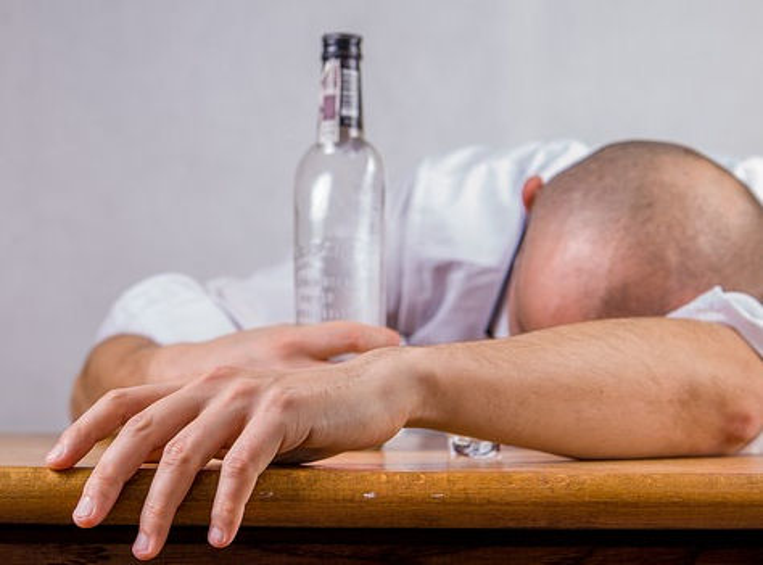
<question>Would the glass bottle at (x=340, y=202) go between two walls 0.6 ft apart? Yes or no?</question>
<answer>yes</answer>
